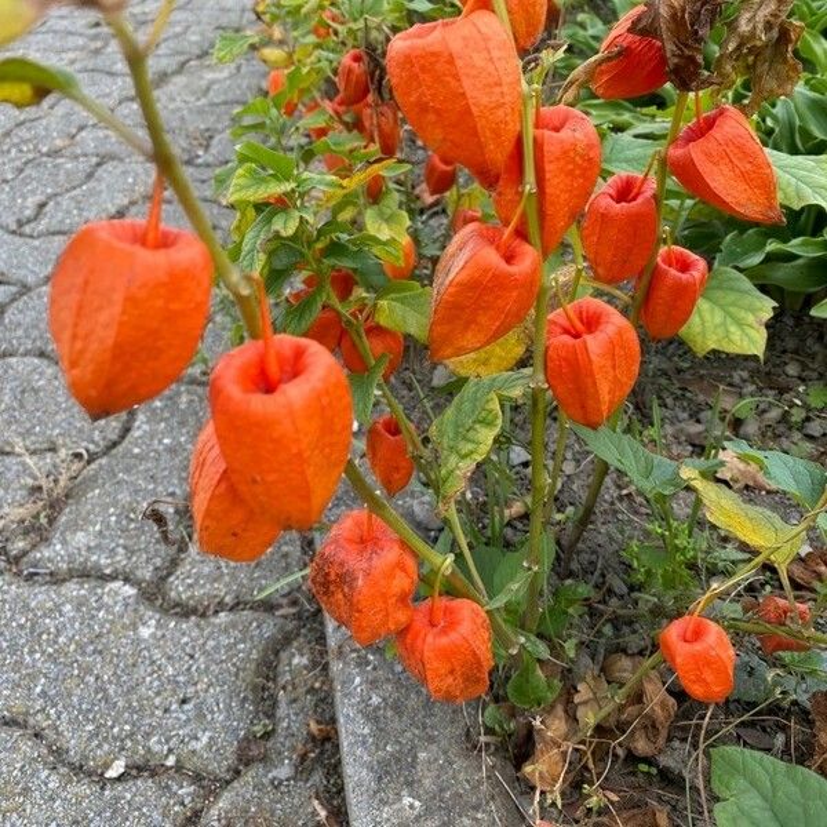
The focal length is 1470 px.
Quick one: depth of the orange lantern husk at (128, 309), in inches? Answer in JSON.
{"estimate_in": 15.4}
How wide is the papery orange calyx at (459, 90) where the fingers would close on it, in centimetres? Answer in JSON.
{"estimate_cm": 5.4}
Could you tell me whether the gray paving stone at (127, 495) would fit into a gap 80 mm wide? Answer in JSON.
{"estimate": false}
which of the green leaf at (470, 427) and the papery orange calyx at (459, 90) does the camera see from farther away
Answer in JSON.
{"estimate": "green leaf"}
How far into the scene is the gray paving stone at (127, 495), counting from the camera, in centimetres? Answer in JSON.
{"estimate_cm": 90.3}
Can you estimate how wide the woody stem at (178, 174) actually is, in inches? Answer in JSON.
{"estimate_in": 0.2}
